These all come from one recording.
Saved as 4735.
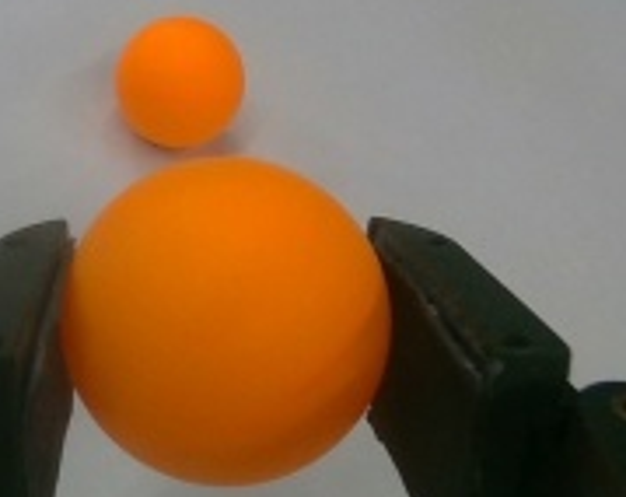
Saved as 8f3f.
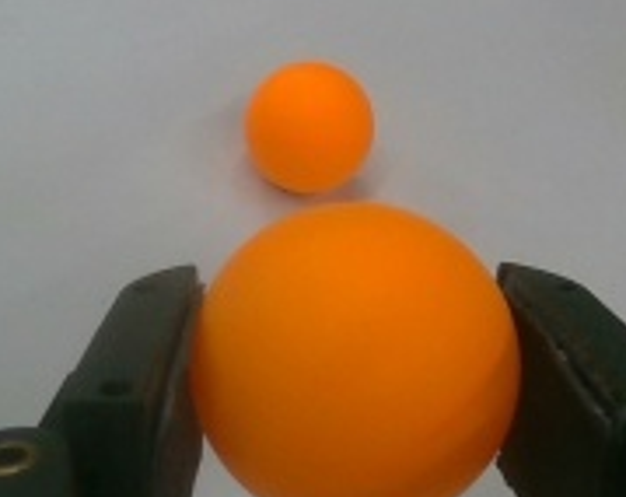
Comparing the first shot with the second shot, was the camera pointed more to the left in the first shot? No.
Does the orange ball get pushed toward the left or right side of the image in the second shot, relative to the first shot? Right.
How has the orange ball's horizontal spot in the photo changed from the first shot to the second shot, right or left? Right.
